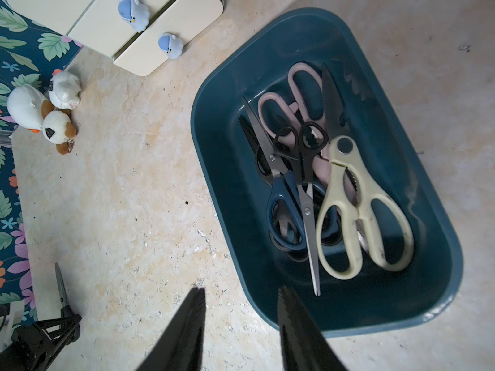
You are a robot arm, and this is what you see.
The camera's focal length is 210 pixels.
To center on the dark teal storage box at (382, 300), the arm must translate right.
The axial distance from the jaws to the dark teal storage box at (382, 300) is 4.8 cm.
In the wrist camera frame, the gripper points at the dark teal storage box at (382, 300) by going down.
